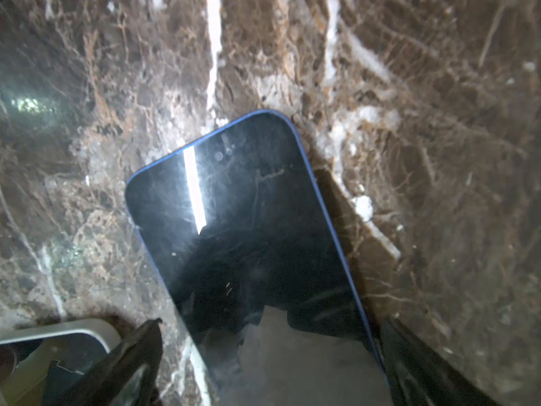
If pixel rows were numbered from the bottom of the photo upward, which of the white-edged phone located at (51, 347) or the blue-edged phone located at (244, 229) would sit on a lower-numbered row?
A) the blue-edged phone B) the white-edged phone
B
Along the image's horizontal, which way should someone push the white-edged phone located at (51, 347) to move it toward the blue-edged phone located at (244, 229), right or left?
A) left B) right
B
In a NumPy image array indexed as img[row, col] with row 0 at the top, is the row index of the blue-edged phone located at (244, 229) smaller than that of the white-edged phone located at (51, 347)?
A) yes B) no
A
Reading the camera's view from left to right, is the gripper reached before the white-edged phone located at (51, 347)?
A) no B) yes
A
